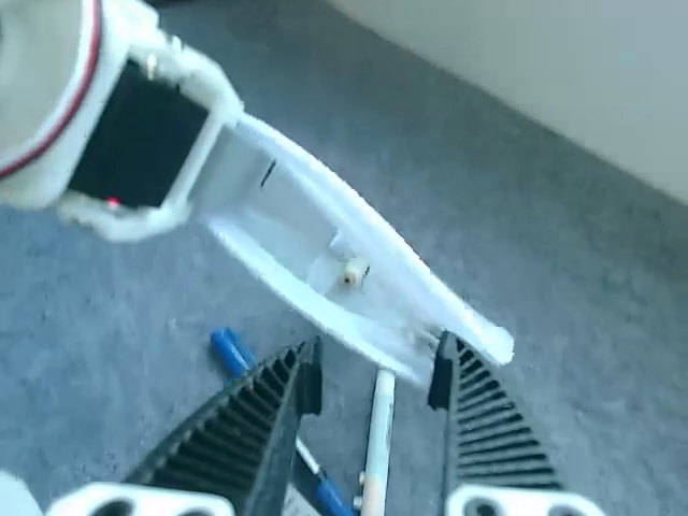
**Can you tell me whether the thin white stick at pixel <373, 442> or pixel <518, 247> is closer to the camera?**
The thin white stick at pixel <373, 442>, I think.

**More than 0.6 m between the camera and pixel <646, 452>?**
no

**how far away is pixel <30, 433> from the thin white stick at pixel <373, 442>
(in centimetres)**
That's roughly 18.8 cm.

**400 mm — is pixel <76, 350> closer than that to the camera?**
yes

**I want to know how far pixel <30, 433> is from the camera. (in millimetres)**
264 mm or so.

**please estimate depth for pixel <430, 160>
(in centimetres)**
44.5 cm.

